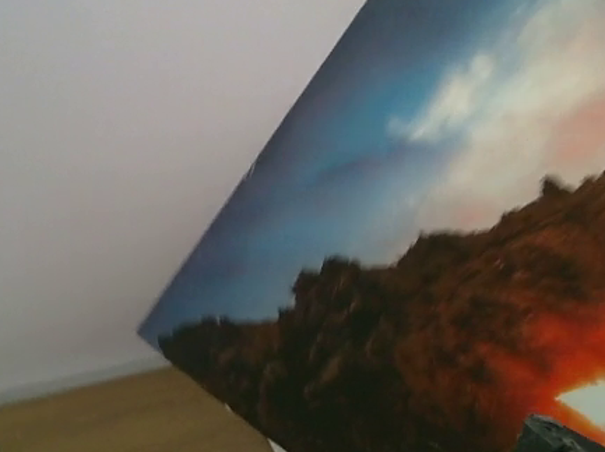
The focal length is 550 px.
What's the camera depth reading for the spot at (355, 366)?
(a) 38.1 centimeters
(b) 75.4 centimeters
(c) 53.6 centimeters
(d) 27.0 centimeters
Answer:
d
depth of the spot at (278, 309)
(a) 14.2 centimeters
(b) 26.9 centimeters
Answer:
b
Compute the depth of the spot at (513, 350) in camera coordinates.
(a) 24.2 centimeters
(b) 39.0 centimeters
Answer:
a
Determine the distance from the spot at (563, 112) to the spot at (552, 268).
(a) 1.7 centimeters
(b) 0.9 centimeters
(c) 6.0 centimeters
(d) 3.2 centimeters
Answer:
c
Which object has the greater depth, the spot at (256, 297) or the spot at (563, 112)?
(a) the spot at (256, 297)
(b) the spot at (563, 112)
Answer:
a
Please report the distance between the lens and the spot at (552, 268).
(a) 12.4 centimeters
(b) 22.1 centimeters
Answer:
b
